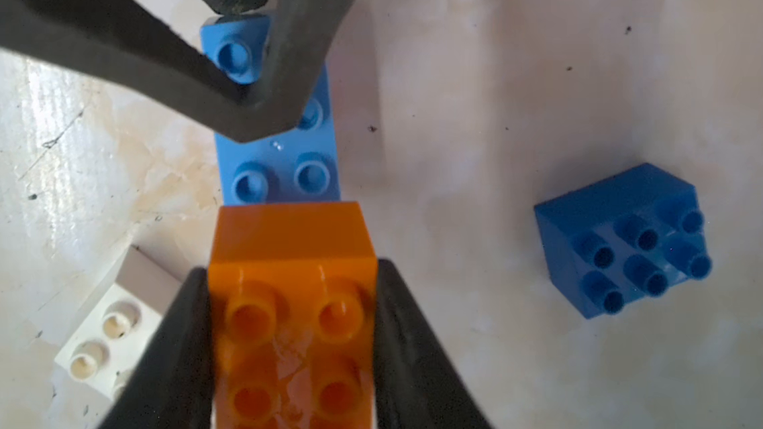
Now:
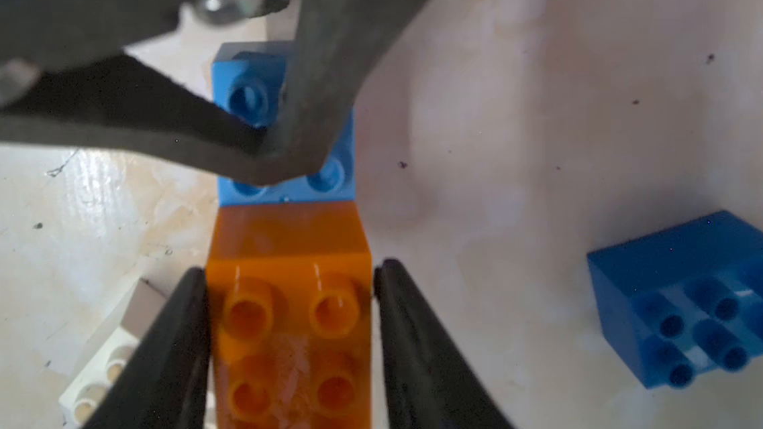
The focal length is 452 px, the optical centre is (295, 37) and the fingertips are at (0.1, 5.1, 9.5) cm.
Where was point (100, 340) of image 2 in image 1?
[91, 305]
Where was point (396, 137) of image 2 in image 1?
[366, 103]
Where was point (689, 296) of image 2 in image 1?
[618, 233]
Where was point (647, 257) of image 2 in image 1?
[584, 204]
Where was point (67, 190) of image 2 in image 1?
[62, 161]
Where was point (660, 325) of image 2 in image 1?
[594, 258]
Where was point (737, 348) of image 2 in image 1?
[658, 274]
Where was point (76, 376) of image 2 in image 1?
[68, 340]
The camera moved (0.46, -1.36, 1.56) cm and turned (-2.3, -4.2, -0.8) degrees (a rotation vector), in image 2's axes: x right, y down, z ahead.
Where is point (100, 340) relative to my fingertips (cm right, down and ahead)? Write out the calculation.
In image 1: (91, 305)
Lens distortion: small
Corrected for the turn = (91, 305) rotated by (2.3, 4.2, 0.8) degrees = (130, 271)
Shift in y = 271 - 340 = -69 px
Pixels from centre = 271 - 37 = 234 px
Depth = (focal length · move down - pixels from centre · move ahead) / shift = (452 · (-1.36) - 234 · 1.56) / (-69) = (-614.72 - 365.04) / (-69) = -979.76 / (-69) = 14.2 cm
Right of the camera ≈ -6.1 cm
Down from the camera ≈ 8.9 cm
From the fingertips = (right, down, depth) - fingertips = (-6.1, 8.9, 14.2) - (0.1, 5.1, 9.5) = (-6.2, 3.8, 4.7) cm
Between the fingers? no
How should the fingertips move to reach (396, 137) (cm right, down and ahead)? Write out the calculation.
In image 1: (366, 103)
Lens distortion: small
Corrected for the turn = (366, 103) rotated by (2.3, 4.2, 0.8) degrees = (399, 87)
Shift in y = 87 - 137 = -50 px
Pixels from centre = 87 - 37 = 50 px
Depth = (focal length · move down - pixels from centre · move ahead) / shift = (452 · (-1.36) - 50 · 1.56) / (-50) = (-614.72 - 78) / (-50) = -692.72 / (-50) = 13.9 cm
Right of the camera ≈ 3.1 cm
Down from the camera ≈ 2.9 cm
From the fingertips = (right, down, depth) - fingertips = (3.1, 2.9, 13.9) - (0.1, 5.1, 9.5) = (3.0, -2.2, 4.4) cm
Between the fingers? no
